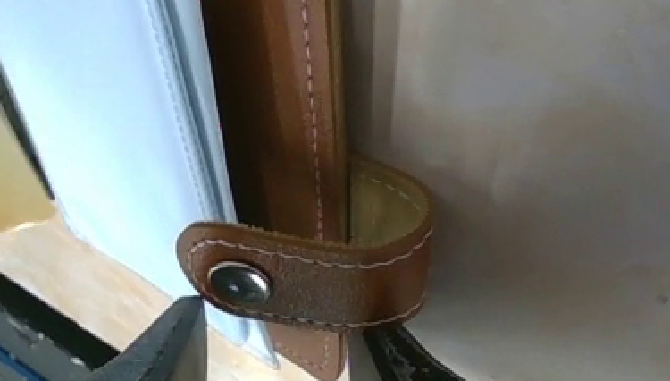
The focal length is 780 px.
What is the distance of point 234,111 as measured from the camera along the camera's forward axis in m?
0.114

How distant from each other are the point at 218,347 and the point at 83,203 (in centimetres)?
6.6

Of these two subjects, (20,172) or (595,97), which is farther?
(20,172)

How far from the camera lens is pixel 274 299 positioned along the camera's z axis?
117mm

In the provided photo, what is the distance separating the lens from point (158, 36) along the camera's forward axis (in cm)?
10.5

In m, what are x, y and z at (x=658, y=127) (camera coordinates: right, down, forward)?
(0.035, -0.007, 0.086)

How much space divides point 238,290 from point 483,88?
48 millimetres

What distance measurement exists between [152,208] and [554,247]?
7.3 centimetres

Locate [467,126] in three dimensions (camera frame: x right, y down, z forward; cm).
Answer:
(1.7, -0.8, 10.3)

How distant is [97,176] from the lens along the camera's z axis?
5.91 inches

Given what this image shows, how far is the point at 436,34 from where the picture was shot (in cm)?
9.6

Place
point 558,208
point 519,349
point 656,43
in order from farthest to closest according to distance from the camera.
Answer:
point 519,349 → point 558,208 → point 656,43

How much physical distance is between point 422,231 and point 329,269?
0.014m

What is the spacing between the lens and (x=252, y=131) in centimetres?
11.4

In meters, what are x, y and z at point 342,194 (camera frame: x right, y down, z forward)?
(0.001, 0.001, 0.114)

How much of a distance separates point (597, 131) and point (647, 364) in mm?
41

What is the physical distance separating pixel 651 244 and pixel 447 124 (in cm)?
3.0

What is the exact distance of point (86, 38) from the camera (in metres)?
0.118

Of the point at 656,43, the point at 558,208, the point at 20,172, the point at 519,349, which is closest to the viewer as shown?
the point at 656,43

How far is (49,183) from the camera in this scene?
6.87 inches

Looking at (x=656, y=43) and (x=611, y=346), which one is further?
(x=611, y=346)

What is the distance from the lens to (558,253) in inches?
4.27

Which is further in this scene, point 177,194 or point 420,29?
point 177,194
